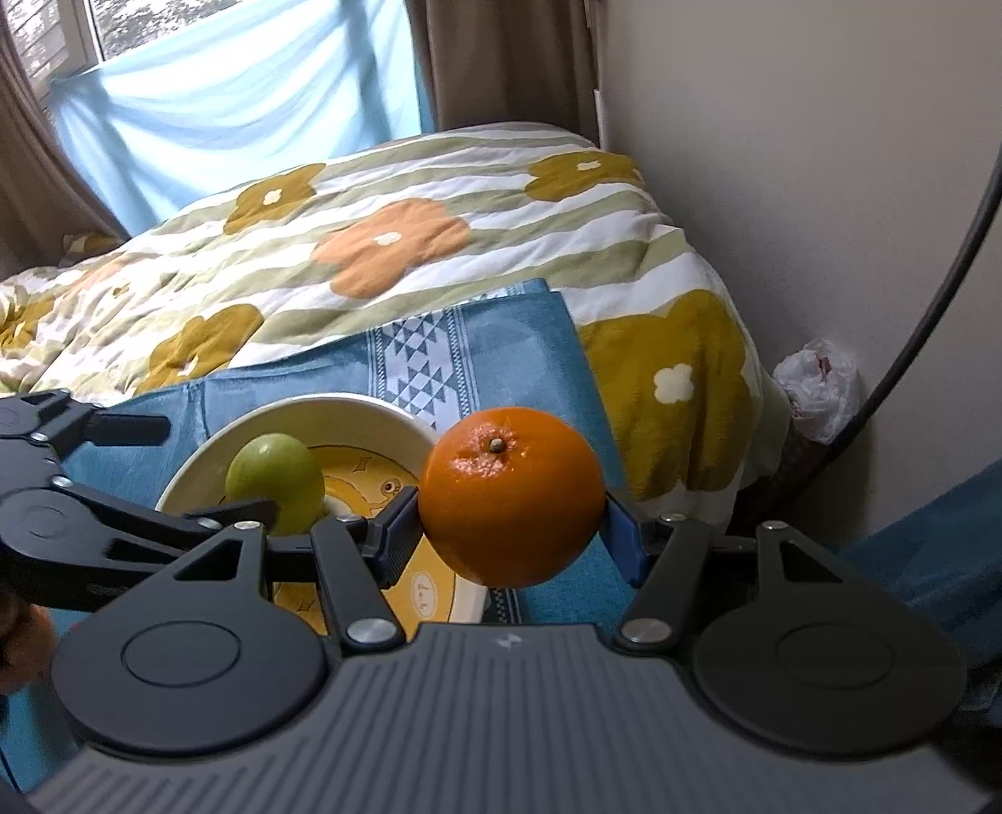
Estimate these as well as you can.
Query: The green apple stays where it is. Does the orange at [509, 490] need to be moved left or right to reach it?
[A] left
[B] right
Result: [A] left
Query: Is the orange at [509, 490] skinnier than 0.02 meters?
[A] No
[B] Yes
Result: [A] No
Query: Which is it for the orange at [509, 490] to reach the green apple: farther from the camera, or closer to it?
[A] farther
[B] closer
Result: [A] farther
